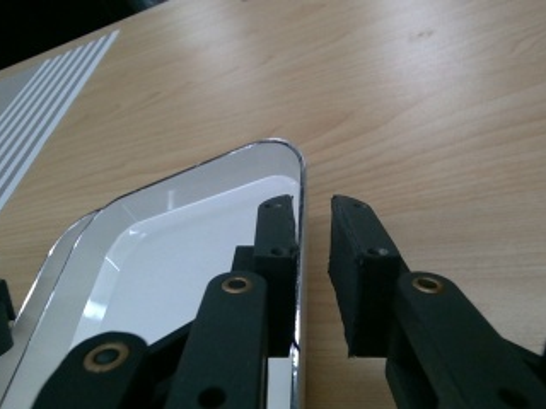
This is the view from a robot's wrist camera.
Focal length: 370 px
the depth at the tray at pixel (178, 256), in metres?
around 0.20 metres
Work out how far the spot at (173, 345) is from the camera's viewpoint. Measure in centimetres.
around 7 centimetres
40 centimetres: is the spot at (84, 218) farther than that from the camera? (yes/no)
no
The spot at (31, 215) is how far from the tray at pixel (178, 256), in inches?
around 7 inches
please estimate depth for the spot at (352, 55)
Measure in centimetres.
around 27 centimetres
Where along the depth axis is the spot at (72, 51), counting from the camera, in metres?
around 0.56 metres
